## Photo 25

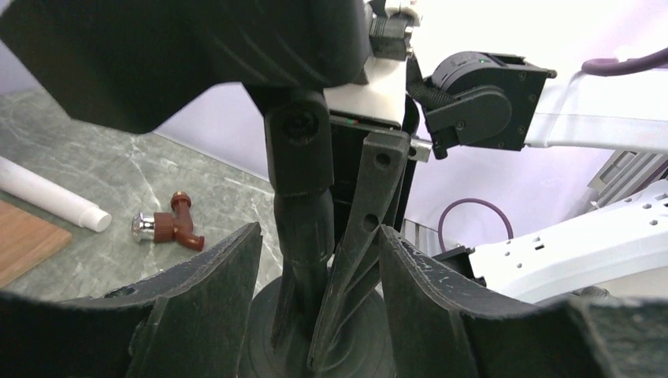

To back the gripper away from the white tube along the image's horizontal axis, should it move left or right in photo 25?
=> right
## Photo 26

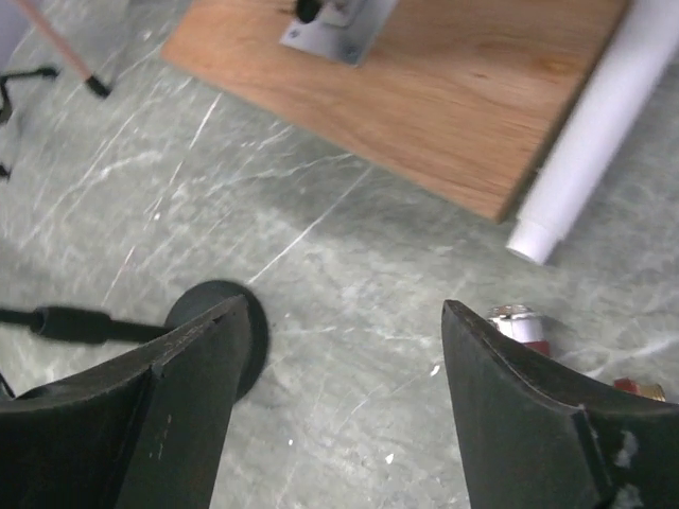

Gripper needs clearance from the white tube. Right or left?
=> left
